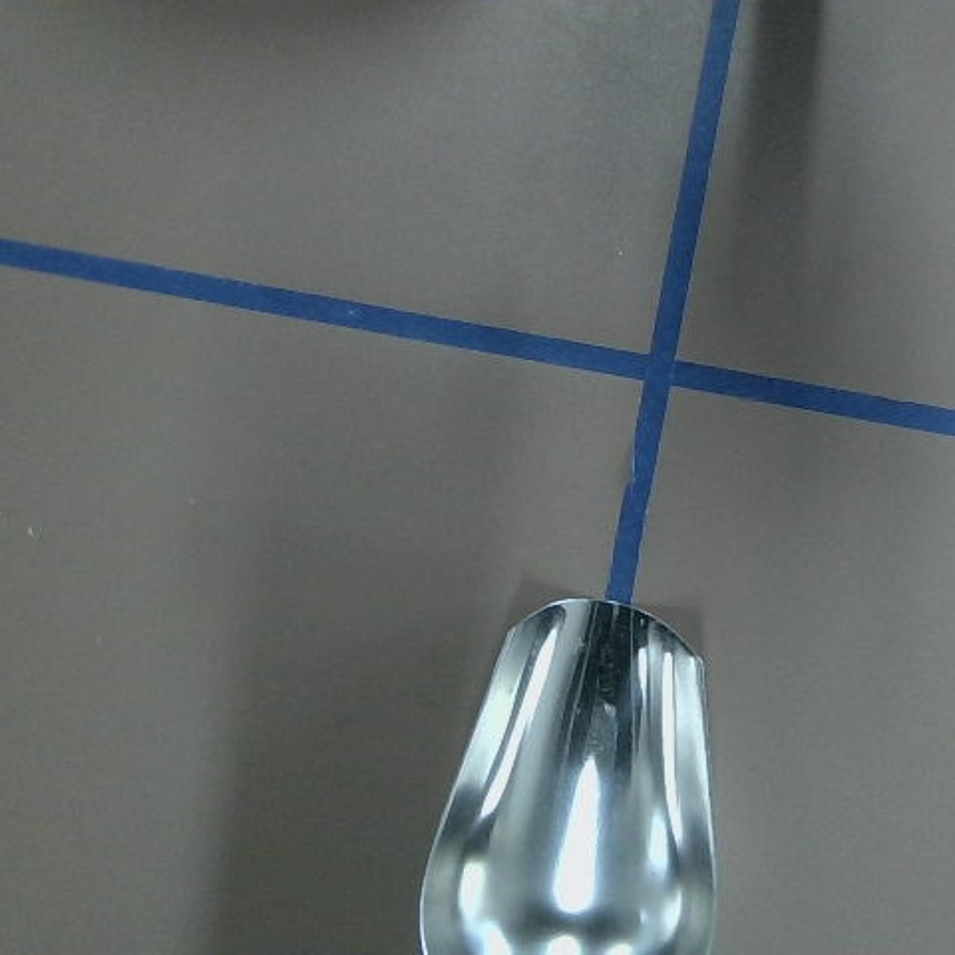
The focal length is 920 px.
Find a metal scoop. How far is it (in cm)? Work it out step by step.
Position in the image: (572, 850)
Edges: (458, 776), (707, 776)
Size in pixels = 707 − 458 = 249 px
Actual size ≈ 8.7 cm
Distance from the camera = focal length × actual size / size in pixels = 920 × 8.7 / 249 = 32.1 cm
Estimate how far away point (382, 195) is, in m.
0.347
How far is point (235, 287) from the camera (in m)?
0.344
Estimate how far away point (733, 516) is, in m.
0.345
